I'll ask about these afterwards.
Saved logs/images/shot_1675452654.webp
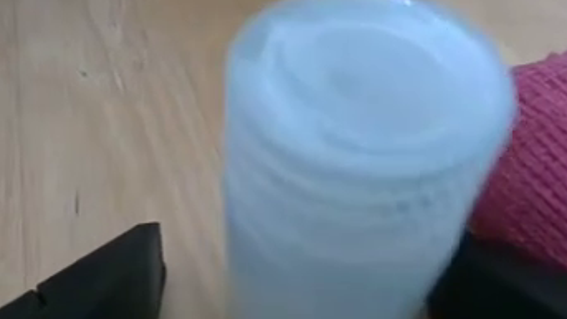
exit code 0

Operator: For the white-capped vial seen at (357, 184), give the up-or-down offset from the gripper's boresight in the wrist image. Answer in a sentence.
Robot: Aligning the fingers with the white-capped vial seen at (357, 184), as seen in the wrist camera, takes a vertical move of 3.0cm up.
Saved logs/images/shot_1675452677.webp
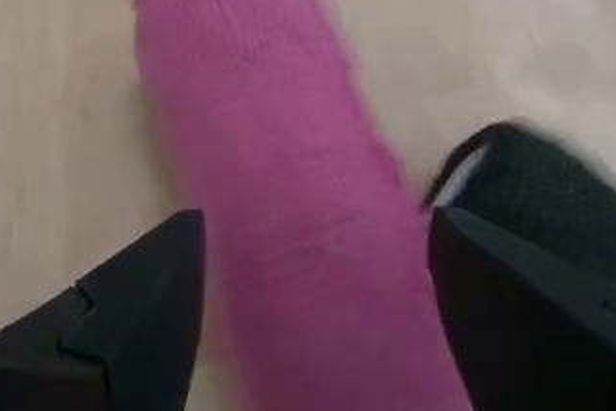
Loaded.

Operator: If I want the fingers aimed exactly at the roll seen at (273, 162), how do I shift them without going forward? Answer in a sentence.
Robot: The lateral and vertical move bringing the gripper in line with the roll seen at (273, 162) is 0.7cm left and 0.6cm up.
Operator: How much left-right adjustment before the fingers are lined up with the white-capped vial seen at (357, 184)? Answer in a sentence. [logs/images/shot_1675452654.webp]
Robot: Compared with the fingertips, the white-capped vial seen at (357, 184) sits off to the side by 0.4cm right.
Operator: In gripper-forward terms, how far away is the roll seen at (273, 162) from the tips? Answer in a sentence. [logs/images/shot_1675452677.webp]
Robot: Along where the gripper points, the separation between its tips and the roll seen at (273, 162) is 1.6cm.
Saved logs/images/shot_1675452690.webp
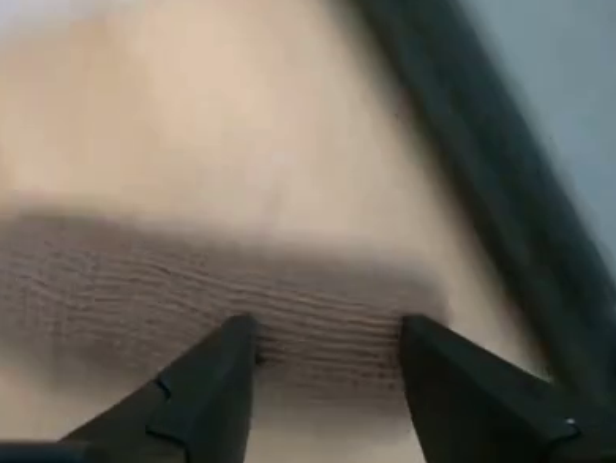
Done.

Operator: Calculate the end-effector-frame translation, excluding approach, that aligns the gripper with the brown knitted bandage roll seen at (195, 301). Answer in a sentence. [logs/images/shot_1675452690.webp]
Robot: Centering the claw on the brown knitted bandage roll seen at (195, 301) means moving it 2.8cm left and 0.6cm up.
